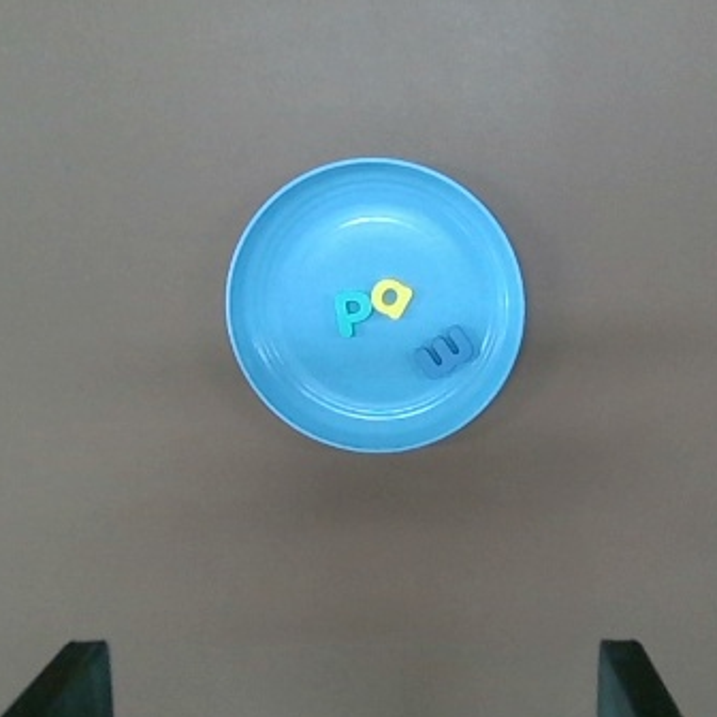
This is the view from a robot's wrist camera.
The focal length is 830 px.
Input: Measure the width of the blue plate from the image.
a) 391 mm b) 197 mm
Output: b
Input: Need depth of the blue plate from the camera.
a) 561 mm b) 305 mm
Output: a
